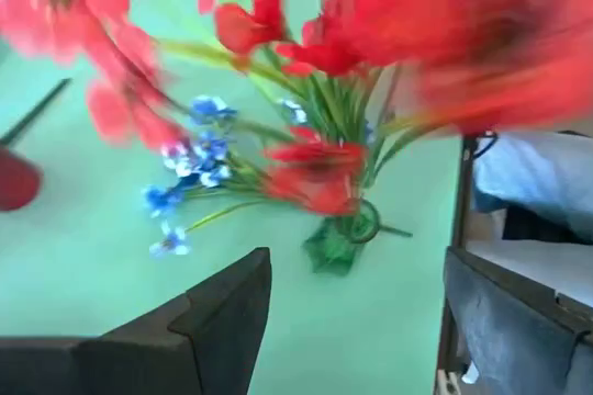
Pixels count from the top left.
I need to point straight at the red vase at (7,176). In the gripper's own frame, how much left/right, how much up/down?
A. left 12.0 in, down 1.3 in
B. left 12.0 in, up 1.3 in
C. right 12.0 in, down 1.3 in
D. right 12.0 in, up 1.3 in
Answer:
A. left 12.0 in, down 1.3 in
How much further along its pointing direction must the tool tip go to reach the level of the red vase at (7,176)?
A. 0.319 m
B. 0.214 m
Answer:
B. 0.214 m
